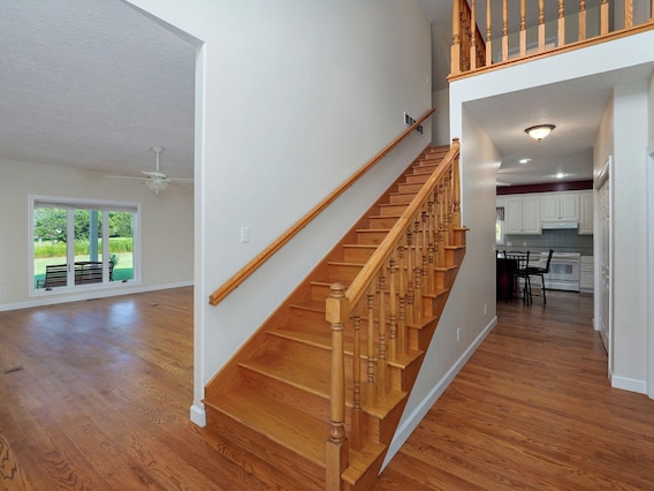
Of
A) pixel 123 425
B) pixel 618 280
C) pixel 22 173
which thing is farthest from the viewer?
pixel 22 173

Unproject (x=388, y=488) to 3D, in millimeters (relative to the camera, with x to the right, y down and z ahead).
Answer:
(326, 1277, 1655)

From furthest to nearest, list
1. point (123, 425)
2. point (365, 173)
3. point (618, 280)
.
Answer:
point (365, 173) > point (618, 280) > point (123, 425)

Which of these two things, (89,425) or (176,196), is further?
(176,196)

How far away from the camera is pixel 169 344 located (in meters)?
3.86

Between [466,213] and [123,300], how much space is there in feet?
22.1

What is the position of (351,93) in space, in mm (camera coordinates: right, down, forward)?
(283, -1708, 3557)

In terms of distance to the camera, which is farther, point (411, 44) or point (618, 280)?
point (411, 44)

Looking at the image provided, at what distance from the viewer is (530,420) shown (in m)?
2.20

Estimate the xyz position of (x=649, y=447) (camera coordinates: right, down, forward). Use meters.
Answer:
(1.99, 1.25, 1.88)

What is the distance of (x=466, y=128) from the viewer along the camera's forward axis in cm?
327

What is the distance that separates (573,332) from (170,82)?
557 centimetres

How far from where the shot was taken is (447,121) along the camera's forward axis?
21.2ft

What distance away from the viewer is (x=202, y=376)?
2.20 metres

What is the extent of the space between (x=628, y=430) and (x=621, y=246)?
1443 millimetres

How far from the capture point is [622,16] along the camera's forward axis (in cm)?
342

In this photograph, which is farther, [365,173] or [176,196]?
[176,196]

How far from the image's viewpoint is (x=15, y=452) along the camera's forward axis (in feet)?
6.50

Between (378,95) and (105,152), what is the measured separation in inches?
181

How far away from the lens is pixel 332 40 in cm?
327

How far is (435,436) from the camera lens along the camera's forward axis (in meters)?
2.06

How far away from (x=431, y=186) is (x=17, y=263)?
738cm

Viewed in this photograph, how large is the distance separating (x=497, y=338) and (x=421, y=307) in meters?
2.21
